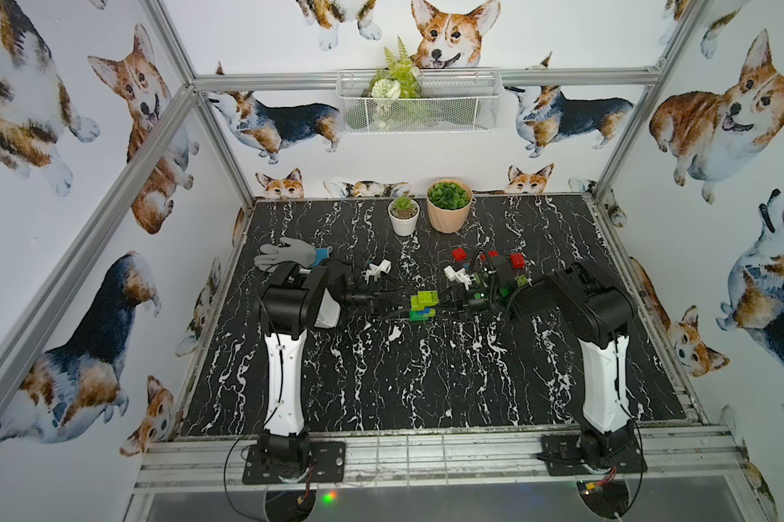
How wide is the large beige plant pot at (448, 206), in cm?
13.1
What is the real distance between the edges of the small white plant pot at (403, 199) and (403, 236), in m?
0.124
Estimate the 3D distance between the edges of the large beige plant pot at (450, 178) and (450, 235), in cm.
17.3
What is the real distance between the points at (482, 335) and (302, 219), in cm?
66.5
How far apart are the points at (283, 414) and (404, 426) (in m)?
0.285
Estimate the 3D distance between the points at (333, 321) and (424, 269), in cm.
33.7
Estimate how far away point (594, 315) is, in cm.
56.6
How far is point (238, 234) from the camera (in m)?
1.215
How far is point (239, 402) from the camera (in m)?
0.834
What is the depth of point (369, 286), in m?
0.914
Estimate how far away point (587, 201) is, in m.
1.261
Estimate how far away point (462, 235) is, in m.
1.148
